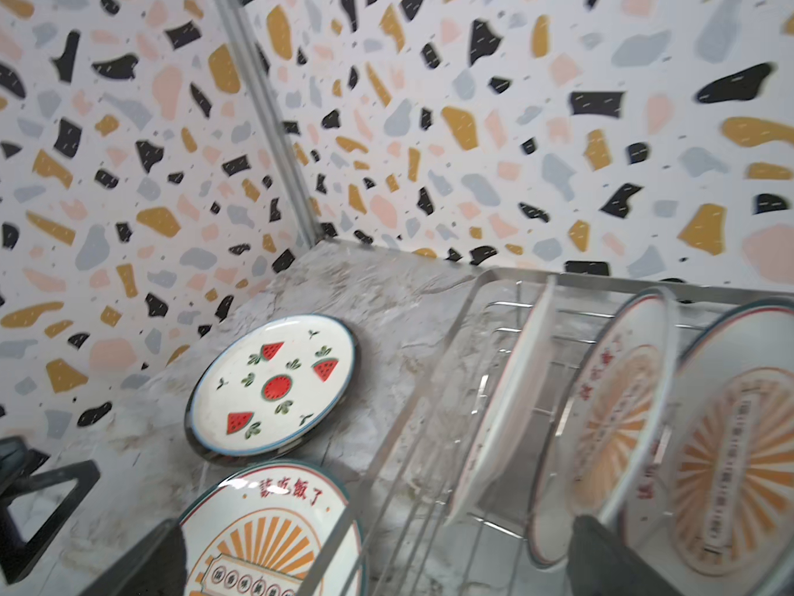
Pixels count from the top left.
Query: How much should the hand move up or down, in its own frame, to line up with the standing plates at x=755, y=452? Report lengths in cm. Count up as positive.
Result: -6.4
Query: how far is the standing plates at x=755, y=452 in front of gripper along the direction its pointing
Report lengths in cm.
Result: 8.7
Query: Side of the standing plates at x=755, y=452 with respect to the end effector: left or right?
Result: right
